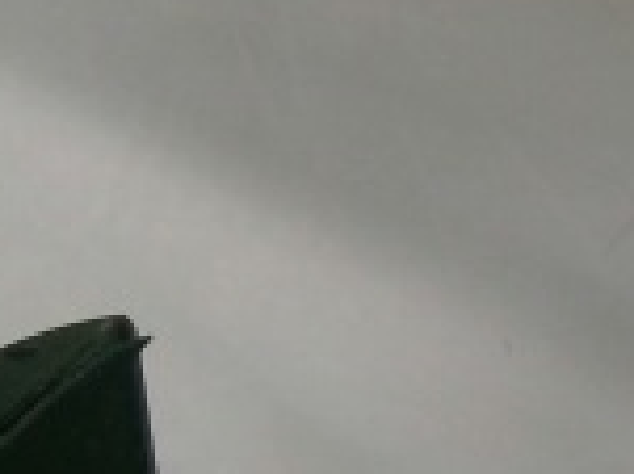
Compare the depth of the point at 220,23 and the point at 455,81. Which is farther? the point at 220,23
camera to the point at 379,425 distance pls about 16.1 cm
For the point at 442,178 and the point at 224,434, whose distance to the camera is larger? the point at 442,178
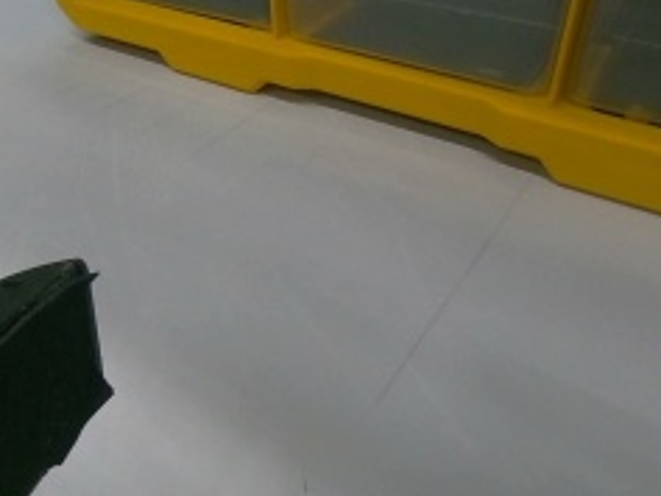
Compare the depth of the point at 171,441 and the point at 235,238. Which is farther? the point at 235,238
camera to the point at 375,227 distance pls about 20.8 cm
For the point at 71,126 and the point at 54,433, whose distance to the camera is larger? the point at 71,126
